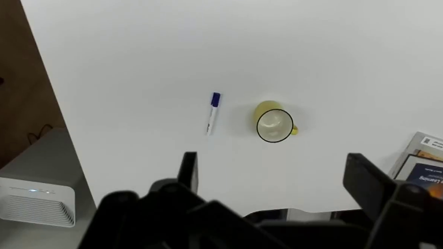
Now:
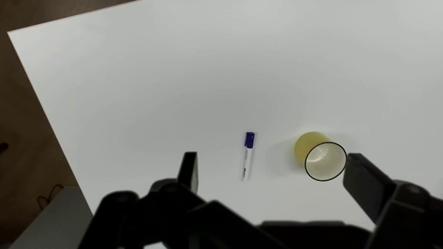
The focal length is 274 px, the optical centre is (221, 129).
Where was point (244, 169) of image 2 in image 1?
[208, 124]
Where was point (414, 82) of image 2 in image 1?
[363, 69]
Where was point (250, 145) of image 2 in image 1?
[216, 105]
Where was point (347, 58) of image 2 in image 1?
[307, 39]
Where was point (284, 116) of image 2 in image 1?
[247, 83]
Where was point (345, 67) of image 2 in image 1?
[305, 46]
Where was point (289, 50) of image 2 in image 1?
[257, 24]
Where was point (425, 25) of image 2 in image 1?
[379, 19]
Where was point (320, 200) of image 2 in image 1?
[271, 162]
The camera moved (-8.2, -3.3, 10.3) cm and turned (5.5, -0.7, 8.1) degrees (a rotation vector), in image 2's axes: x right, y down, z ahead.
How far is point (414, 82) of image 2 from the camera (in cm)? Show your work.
Match in image 1: (363, 69)
Lens distortion: small
With the camera's turn undone = (363, 69) rotated by (-5.5, 0.7, -8.1) degrees = (357, 76)
Disparity in x = 357 - 414 = -57 px
Pixels from centre = 357 - 221 = 136 px
Depth = (focal length * move right - pixels from centre * move ahead) / disparity = (274 * (-8.2) - 136 * 10.3) / (-57) = (-2246.8 - 1400.8) / (-57) = -3647.6 / (-57) = 64.0 cm
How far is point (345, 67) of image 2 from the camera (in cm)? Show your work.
Match in image 1: (305, 46)
Lens distortion: small
With the camera's turn undone = (305, 46) rotated by (-5.5, 0.7, -8.1) degrees = (296, 63)
Disparity in x = 296 - 345 = -49 px
Pixels from centre = 296 - 221 = 75 px
Depth = (focal length * move right - pixels from centre * move ahead) / disparity = (274 * (-8.2) - 75 * 10.3) / (-49) = (-2246.8 - 772.5) / (-49) = -3019.3 / (-49) = 61.6 cm
